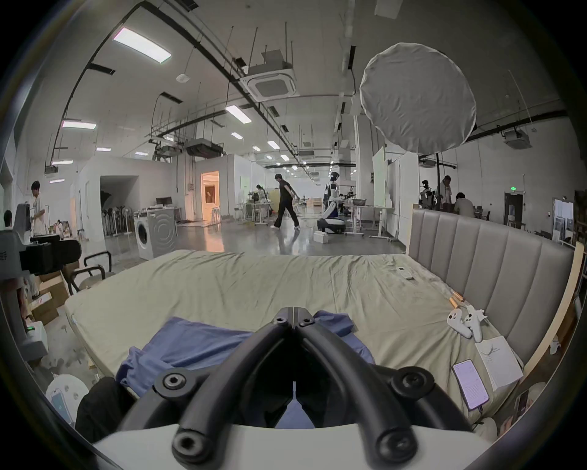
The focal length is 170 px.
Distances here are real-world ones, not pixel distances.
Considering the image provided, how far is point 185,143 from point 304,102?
17.046 ft

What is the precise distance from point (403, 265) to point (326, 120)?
26.637 ft

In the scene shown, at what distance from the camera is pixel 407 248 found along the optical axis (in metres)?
1.098

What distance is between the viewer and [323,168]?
7.298 m

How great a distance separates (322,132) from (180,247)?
304.51 inches

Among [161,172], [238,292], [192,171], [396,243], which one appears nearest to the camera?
[238,292]

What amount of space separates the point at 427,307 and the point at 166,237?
3.266m

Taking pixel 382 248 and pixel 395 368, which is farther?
pixel 382 248

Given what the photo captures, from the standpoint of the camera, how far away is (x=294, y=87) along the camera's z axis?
2.688 m

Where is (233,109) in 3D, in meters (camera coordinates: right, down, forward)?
(-1.610, -3.327, 3.646)

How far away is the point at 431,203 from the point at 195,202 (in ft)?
29.969

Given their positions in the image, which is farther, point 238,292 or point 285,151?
point 285,151

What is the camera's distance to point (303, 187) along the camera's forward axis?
7527mm

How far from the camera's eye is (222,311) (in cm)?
56.9

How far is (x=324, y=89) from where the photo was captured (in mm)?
4818

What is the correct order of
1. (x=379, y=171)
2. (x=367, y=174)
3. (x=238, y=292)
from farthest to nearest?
(x=367, y=174)
(x=379, y=171)
(x=238, y=292)

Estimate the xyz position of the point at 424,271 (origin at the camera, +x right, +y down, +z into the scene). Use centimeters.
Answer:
(74.8, 20.8, 79.4)

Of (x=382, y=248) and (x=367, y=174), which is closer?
(x=382, y=248)

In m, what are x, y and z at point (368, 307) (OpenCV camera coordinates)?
(0.284, 0.275, 0.586)

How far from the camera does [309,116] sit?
6.719 meters

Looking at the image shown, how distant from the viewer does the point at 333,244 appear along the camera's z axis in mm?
3321

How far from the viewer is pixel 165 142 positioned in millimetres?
5132

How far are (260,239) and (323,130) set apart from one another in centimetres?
657.8
